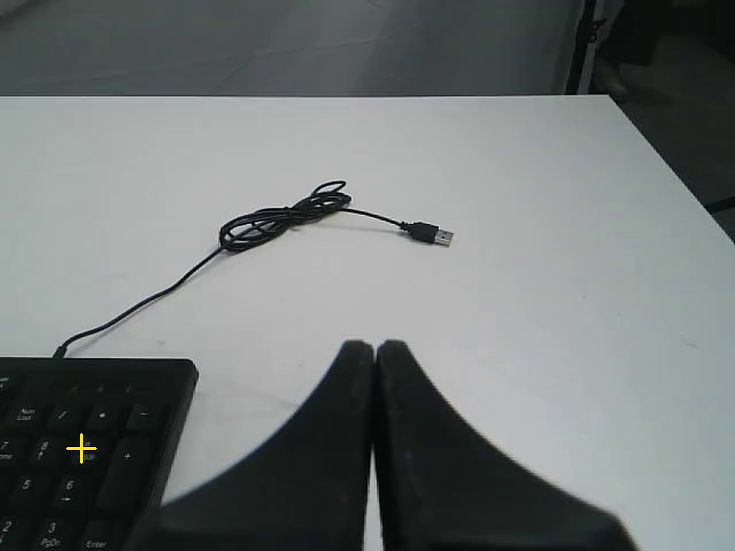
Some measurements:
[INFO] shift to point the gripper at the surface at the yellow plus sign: 12.6 centimeters to the left, then 9.4 centimeters down
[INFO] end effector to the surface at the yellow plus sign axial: 10.6 centimeters
